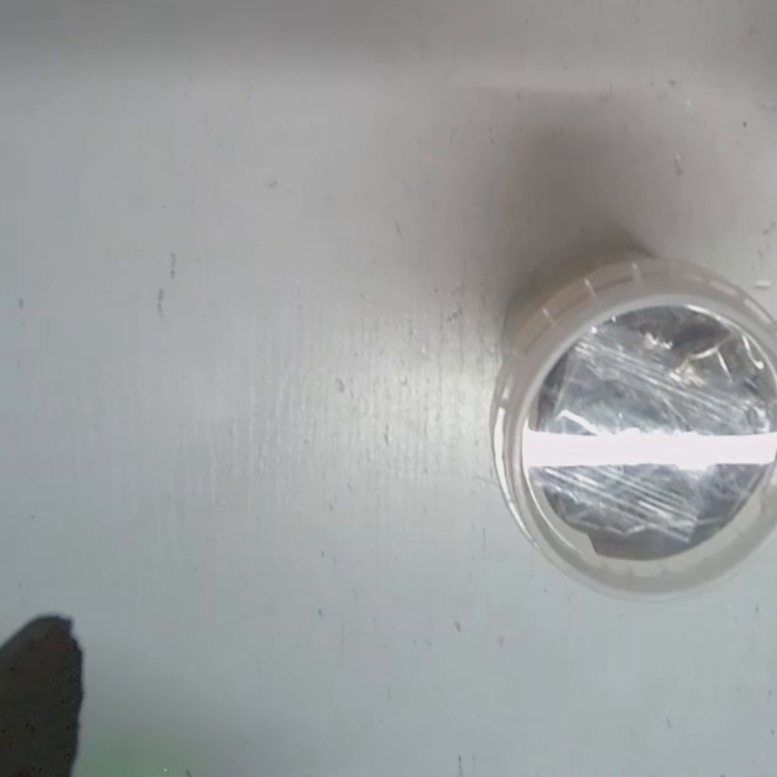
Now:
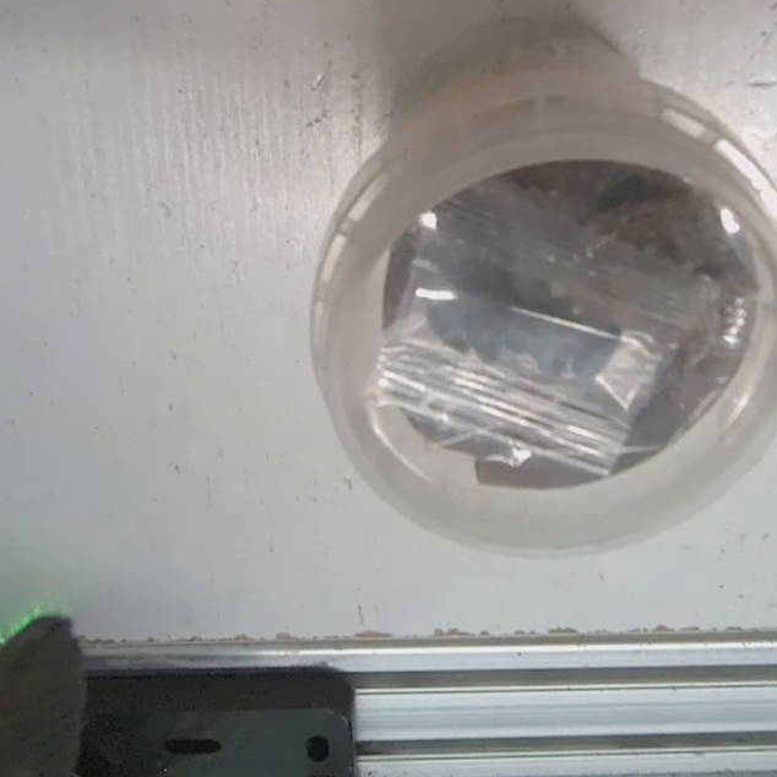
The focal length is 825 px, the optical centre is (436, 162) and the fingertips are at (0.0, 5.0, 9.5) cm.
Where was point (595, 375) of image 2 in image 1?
[677, 463]
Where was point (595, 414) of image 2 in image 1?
[678, 493]
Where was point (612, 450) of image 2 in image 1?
[690, 522]
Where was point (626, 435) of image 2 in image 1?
[700, 510]
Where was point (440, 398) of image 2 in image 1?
[575, 480]
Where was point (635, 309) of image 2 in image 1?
[701, 412]
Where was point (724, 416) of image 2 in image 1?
[763, 494]
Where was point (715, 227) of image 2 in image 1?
[747, 356]
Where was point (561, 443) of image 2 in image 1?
[656, 515]
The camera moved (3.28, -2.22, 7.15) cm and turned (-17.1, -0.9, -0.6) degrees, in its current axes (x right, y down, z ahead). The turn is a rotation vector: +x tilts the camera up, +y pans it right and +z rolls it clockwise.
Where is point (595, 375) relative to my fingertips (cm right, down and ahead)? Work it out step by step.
Match in image 1: (677, 463)
Lens distortion: small, but non-square pixels can throw off triangulation
Estimated depth: about 11.6 cm
Right of the camera: about 2.2 cm
Down from the camera: about 2.8 cm
Offset = (right, down, depth) - fingertips = (2.2, 2.8, 11.6) - (0.0, 5.0, 9.5) = (2.2, -2.2, 2.1) cm
Between the fingers? no
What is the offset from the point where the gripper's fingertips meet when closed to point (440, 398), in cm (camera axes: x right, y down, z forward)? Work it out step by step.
Match in image 1: (575, 480)
Lens distortion: small, but non-square pixels can throw off triangulation
Estimated depth: about 12.1 cm
Right of the camera: about 0.0 cm
Down from the camera: about 3.2 cm
Offset = (right, down, depth) - fingertips = (0.0, 3.2, 12.1) - (0.0, 5.0, 9.5) = (0.0, -1.8, 2.6) cm
Between the fingers? no
